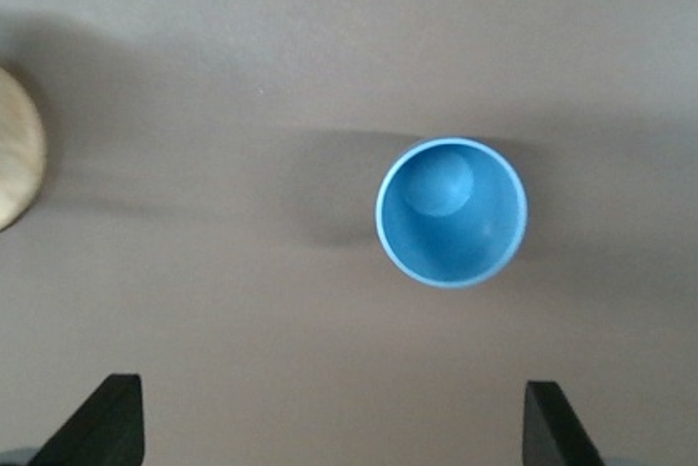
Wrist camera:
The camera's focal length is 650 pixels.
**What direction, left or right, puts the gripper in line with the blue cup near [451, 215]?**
right

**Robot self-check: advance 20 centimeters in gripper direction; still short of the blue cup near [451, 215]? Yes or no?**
yes

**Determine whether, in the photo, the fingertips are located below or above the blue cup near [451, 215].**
below

